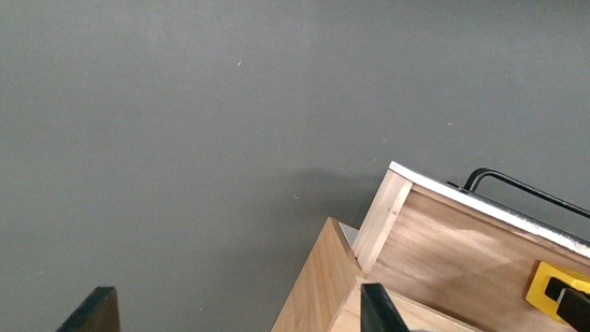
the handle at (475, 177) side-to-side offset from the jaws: 23.8 centimeters to the right.
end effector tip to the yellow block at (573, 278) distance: 42.7 centimeters.
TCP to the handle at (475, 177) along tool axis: 29.4 centimeters.
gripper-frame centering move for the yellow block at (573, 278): 32.8 centimeters to the right, then 9.0 centimeters down.
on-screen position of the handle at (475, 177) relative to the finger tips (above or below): Above.
